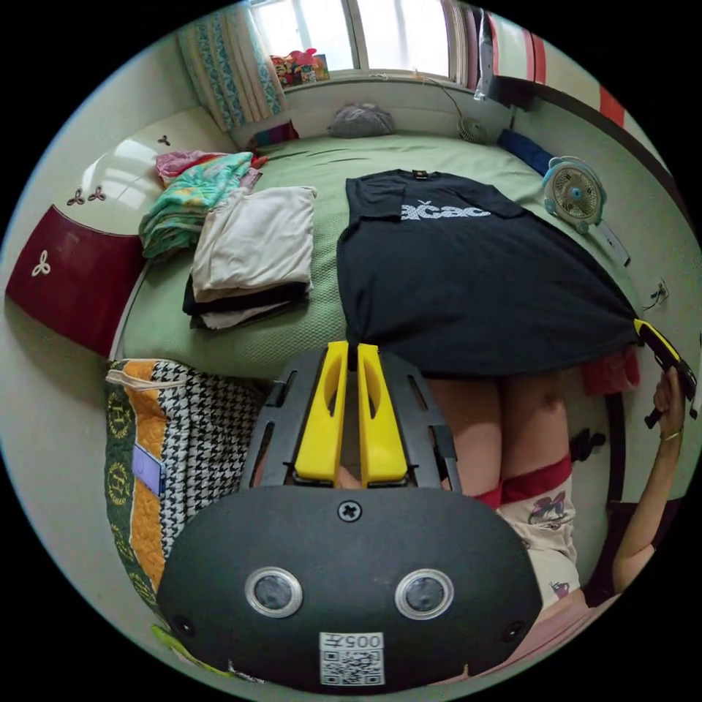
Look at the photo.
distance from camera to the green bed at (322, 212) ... 562 millimeters
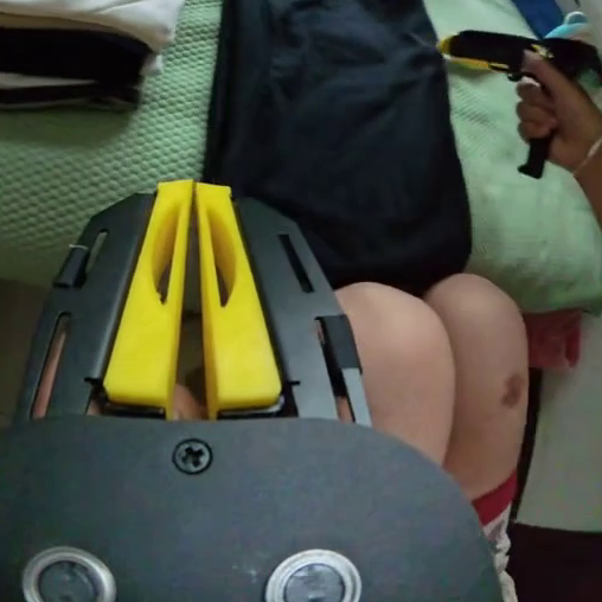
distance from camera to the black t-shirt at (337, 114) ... 317 millimeters
